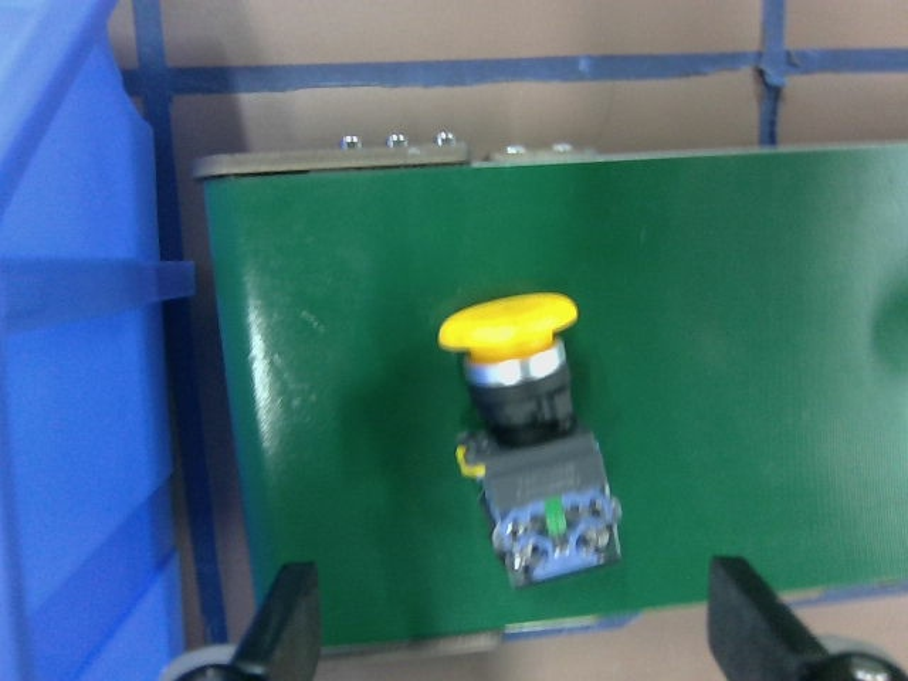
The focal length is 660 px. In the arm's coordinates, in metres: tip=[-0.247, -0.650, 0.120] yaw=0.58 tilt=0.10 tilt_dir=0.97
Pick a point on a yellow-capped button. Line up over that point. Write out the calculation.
Yellow-capped button: at (515, 327)
Spot straight below the gripper: (490, 530)
Gap right in the picture ≈ 0.009 m
Gap up in the picture ≈ 0.060 m
Picture right, in the arm's axes = (cos(yaw), sin(yaw)) = (cos(0.58), sin(0.58)) = (0.836, 0.548)
Picture up, in the arm's axes = (-sin(yaw), cos(yaw)) = (-0.548, 0.836)
Move = gap right × picture right + gap up × picture up = 0.009 × (0.836, 0.548) + 0.060 × (-0.548, 0.836) = (-0.025, 0.055) m
Goal = tip + move = (-0.247, -0.650) + (-0.025, 0.055) = (-0.272, -0.595) m
Distance to move = √((-0.025)² + 0.055²) = 0.060 m
Lined up before moving (within 0.02 m)? 0.060 ≥ 0.02, so no
